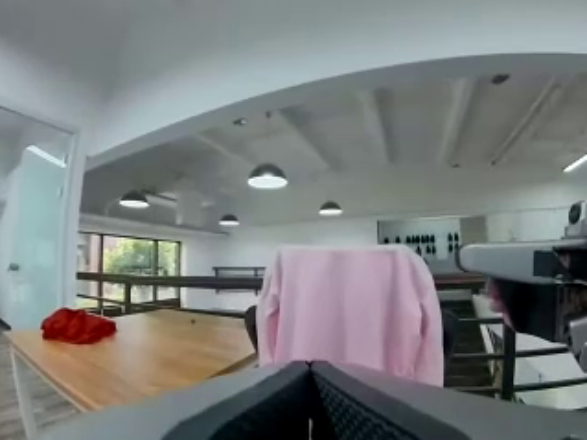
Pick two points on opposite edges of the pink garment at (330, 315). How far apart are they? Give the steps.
Actual size ≈ 38.2 cm
Opposite edges: (256, 315), (440, 315)
Size in the image = 440 - 256 = 184 px
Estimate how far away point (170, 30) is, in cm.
232.6
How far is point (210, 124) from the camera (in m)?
2.09
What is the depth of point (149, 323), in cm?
137.9
